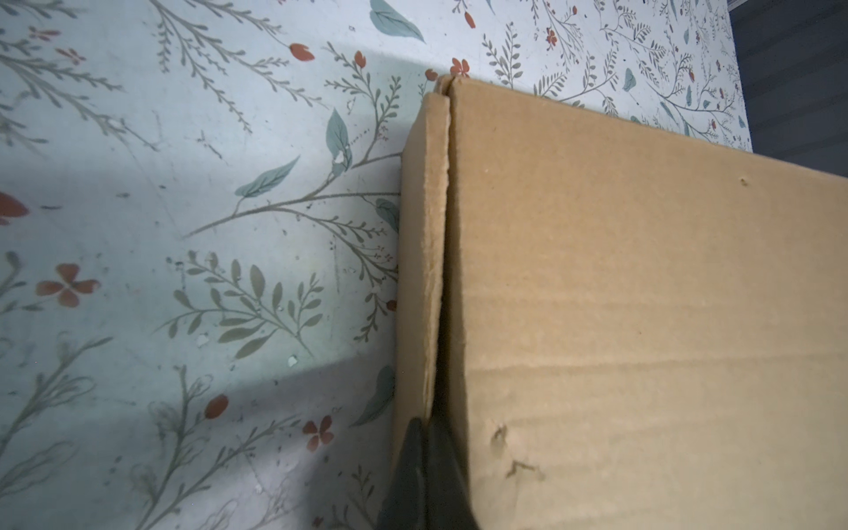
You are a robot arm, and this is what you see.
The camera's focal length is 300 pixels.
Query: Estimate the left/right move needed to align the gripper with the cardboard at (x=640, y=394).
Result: Close to 79 mm to the right.
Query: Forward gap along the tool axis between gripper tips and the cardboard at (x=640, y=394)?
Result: It's 14 mm.
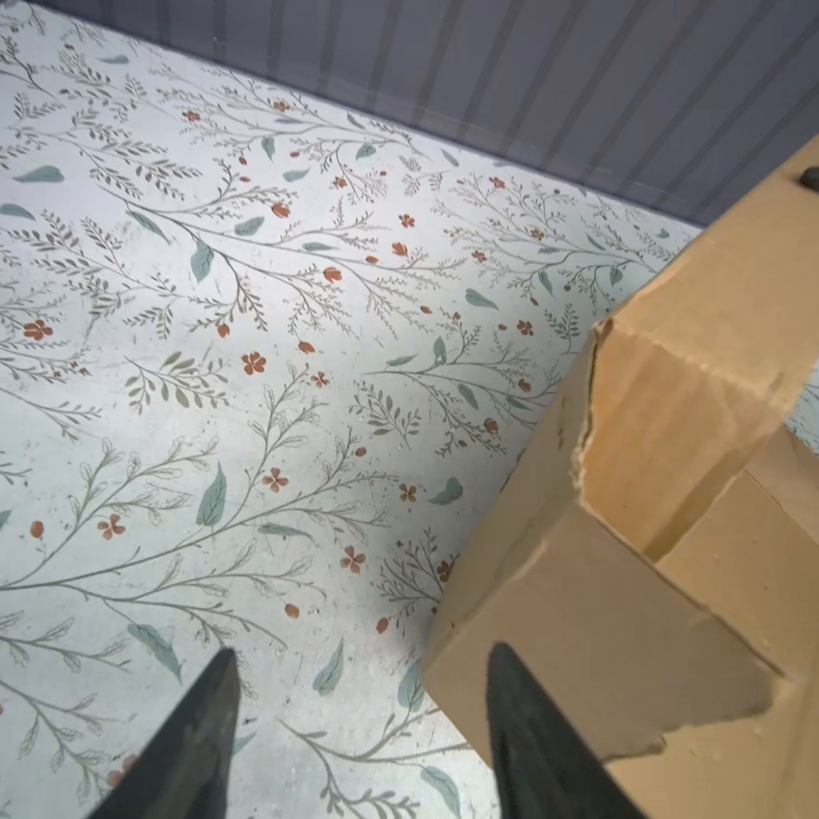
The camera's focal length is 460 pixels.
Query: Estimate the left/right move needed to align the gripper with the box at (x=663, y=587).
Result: Close to 68 mm to the right.
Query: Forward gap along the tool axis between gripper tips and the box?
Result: It's 13 mm.
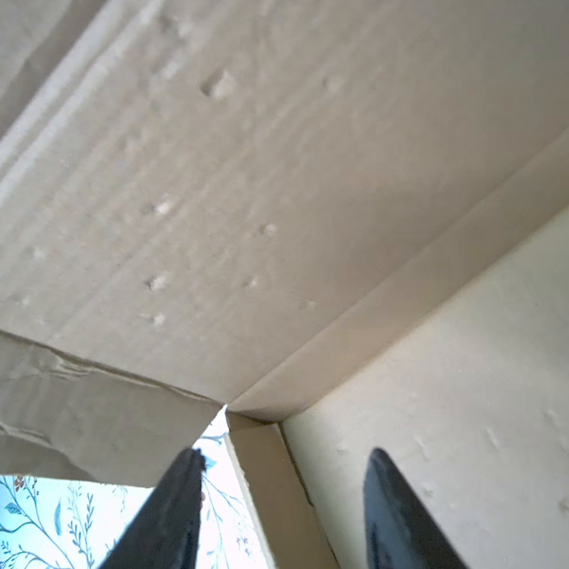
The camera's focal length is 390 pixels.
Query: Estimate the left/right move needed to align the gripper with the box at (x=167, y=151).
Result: Close to 29 mm to the left.
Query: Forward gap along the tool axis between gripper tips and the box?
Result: It's 41 mm.
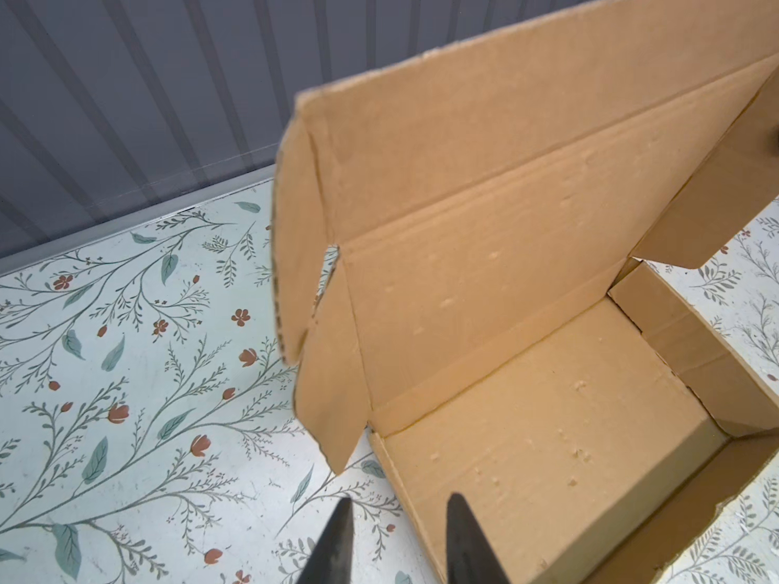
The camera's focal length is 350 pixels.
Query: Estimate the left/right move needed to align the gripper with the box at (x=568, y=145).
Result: Close to 65 mm to the right.
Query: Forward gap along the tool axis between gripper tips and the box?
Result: It's 82 mm.
